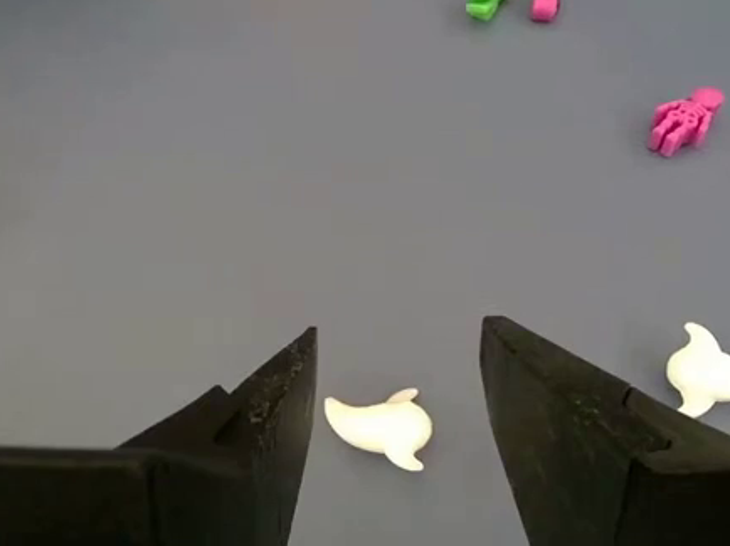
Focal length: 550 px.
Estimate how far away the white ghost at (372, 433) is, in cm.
15.4
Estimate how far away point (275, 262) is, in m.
0.194
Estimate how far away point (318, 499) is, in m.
0.148
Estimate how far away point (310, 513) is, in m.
0.147
